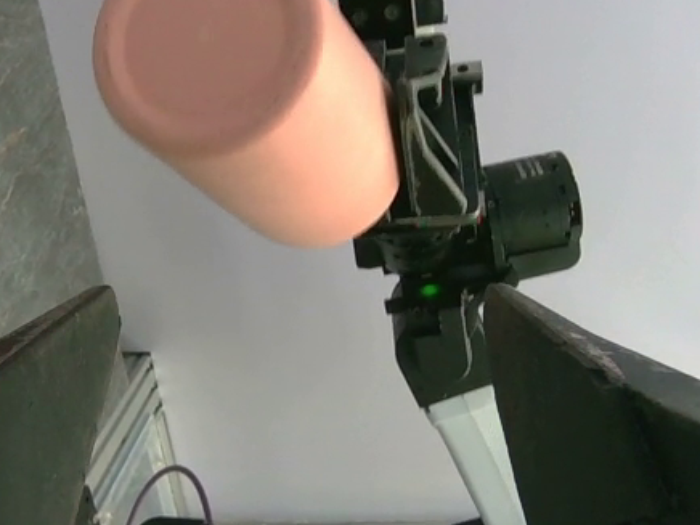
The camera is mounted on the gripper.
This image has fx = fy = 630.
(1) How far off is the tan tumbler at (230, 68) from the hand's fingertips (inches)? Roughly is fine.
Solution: around 2 in
